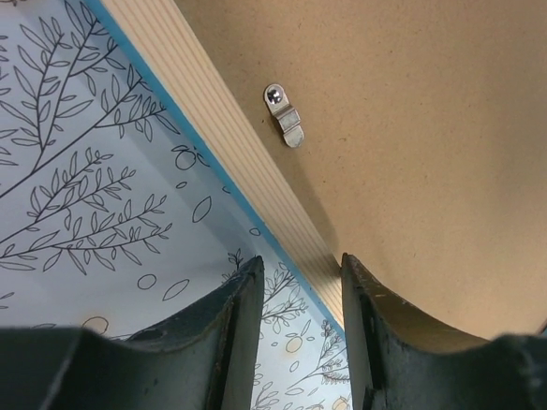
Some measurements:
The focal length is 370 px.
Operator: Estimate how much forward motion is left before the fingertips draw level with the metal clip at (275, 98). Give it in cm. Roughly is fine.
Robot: 3 centimetres
